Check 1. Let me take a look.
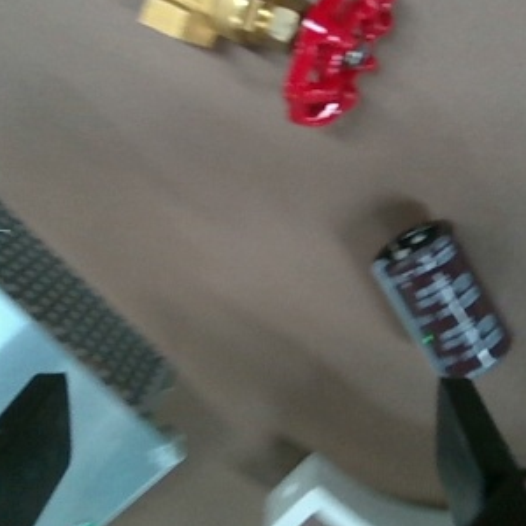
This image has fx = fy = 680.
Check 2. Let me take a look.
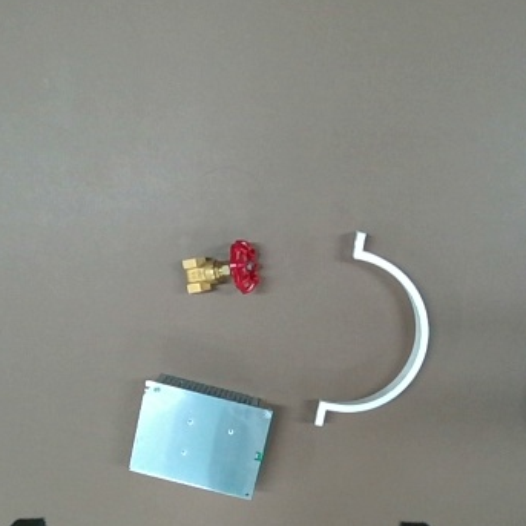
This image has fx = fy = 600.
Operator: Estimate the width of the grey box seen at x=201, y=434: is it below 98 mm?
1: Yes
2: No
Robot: 2
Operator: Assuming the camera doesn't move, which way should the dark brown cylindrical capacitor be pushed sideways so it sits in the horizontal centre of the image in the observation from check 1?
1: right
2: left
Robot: 2
